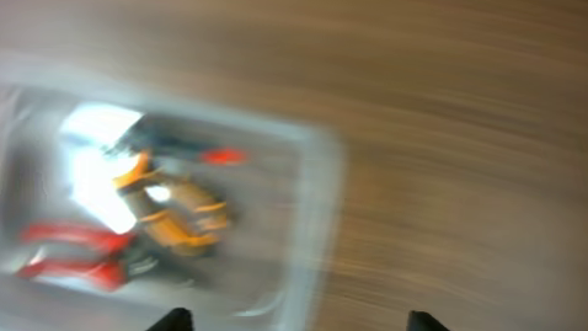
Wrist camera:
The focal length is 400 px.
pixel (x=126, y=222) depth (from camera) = 14.1 in
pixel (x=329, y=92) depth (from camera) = 13.8 in
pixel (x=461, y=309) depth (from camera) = 13.3 in
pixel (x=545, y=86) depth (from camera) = 13.3 in
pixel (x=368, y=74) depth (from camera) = 13.7 in
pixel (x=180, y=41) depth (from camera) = 14.2 in
